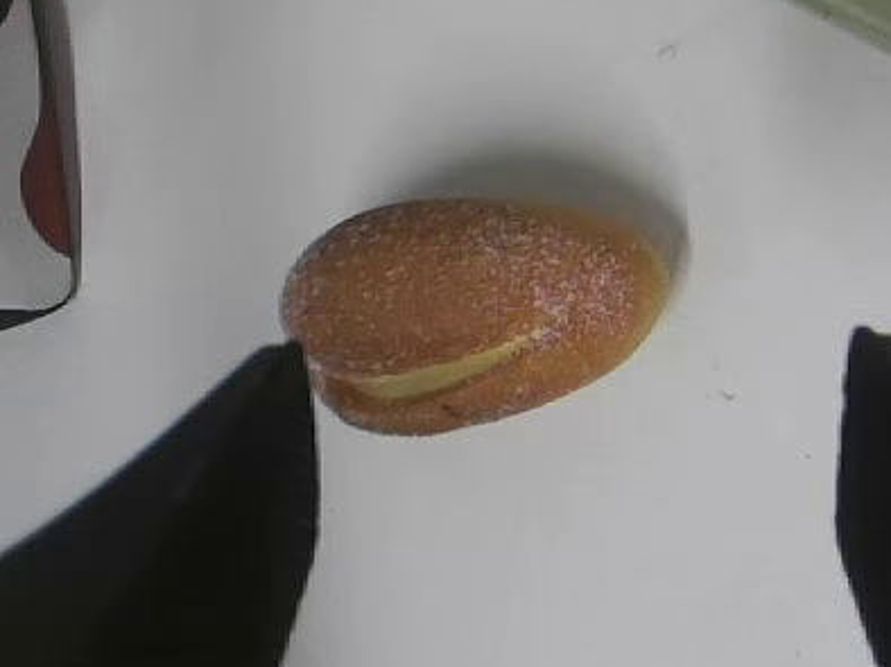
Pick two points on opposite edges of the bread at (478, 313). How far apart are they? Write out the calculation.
Actual span ≈ 5.7 cm
Edges: (455, 200), (501, 419)
Span in the image = √((501 − 455)² + (419 − 200)²) = 224 px
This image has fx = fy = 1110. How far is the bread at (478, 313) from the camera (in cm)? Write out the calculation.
Depth = focal length × actual span ÷ span in the image = 1110 × 5.7 ÷ 224 = 28.2 cm
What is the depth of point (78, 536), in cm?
8.1
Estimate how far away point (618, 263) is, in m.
0.284
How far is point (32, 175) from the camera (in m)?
0.401
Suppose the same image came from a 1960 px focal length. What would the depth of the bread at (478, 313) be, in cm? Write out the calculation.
Depth = focal length × actual span ÷ span in the image = 1960 × 5.7 ÷ 224 = 49.9 cm
